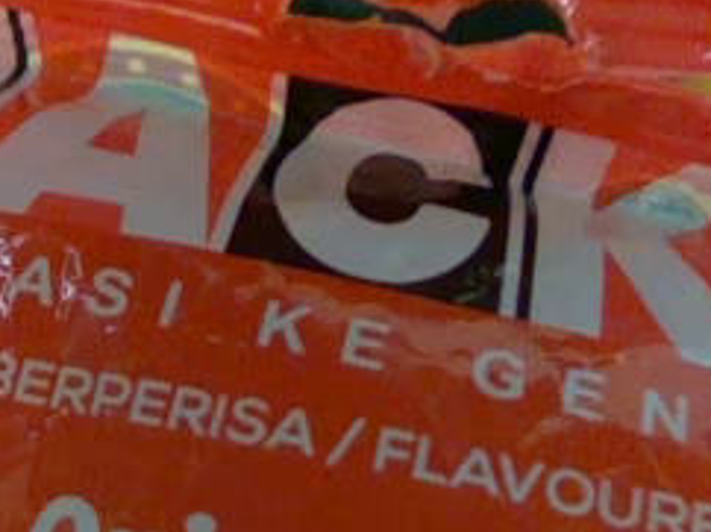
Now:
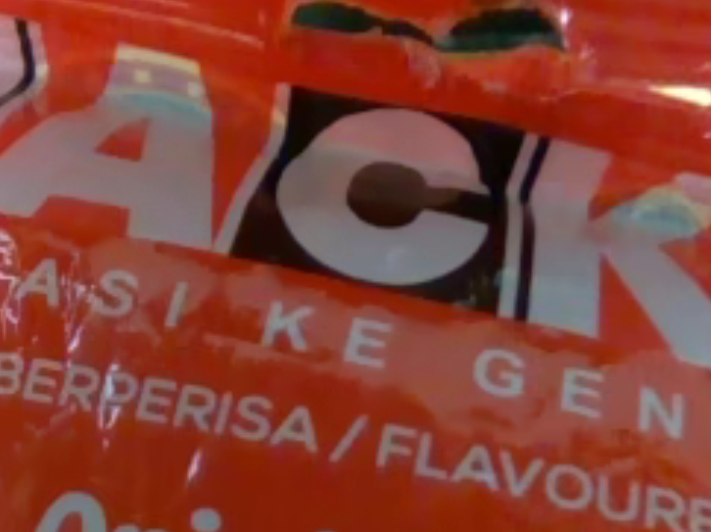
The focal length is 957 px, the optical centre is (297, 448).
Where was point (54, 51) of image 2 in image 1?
moved
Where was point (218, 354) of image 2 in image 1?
moved
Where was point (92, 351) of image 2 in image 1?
moved
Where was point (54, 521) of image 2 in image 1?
moved
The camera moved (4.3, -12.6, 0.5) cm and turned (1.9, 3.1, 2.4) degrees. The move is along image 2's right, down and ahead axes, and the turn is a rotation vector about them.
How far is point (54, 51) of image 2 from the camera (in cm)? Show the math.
In image 1: it moved, so can't triangulate
Estimated depth ≈ 8.6 cm
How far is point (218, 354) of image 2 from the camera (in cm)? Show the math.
In image 1: it moved, so can't triangulate
Estimated depth ≈ 7.0 cm
